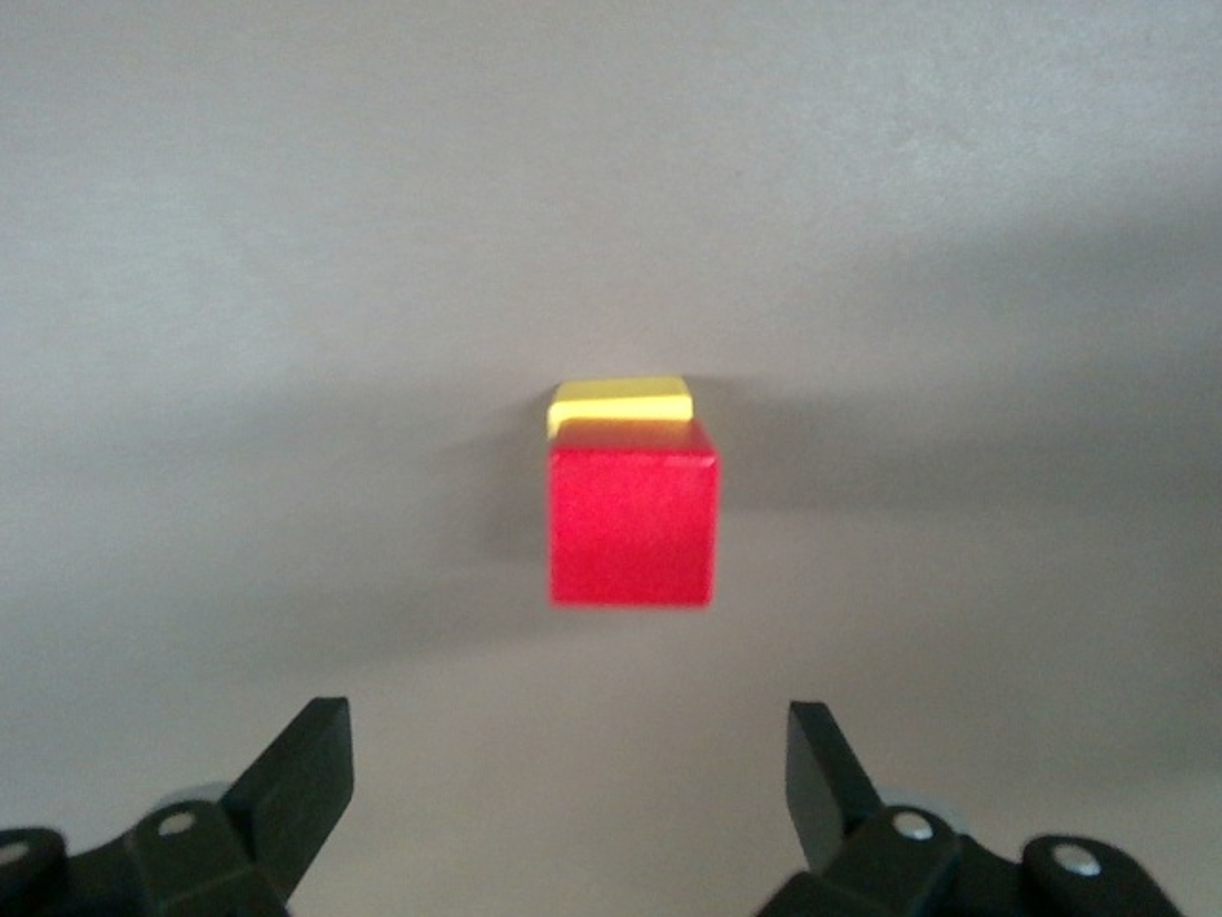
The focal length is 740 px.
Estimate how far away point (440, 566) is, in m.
0.333
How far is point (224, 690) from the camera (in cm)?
35.3
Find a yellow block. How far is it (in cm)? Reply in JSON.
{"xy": [652, 396], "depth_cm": 26.3}
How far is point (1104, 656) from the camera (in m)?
0.334
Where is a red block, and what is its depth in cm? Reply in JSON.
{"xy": [631, 482], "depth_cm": 21.3}
